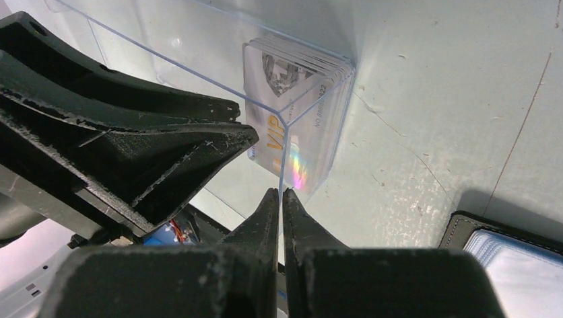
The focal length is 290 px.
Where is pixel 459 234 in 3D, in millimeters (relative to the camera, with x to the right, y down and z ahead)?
(97, 41, 156)

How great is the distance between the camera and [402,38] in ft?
0.415

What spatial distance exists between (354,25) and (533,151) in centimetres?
9.4

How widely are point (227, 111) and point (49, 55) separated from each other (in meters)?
0.093

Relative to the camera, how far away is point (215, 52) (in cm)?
20.9

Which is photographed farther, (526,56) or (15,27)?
(15,27)

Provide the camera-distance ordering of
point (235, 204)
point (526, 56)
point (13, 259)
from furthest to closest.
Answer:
point (13, 259)
point (235, 204)
point (526, 56)

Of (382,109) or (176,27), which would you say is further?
(176,27)

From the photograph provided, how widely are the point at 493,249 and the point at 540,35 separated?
0.101m

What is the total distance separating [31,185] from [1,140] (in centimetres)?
2.0

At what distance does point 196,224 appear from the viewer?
470 mm

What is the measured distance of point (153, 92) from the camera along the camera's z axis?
0.536ft

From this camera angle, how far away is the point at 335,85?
14.0cm

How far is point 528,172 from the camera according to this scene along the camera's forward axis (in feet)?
0.408

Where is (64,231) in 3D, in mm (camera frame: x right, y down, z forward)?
(-526, 177, 697)

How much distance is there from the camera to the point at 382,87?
14.5 cm

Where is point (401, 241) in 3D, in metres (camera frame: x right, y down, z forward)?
(0.083, 0.058, 0.201)

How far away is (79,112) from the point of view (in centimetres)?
11.3

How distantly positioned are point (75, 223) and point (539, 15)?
203mm

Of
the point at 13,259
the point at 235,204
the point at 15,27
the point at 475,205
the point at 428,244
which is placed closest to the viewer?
the point at 15,27

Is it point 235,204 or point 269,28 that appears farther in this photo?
point 235,204

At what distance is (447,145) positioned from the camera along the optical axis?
14.1 cm

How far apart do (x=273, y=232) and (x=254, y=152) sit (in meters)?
0.120
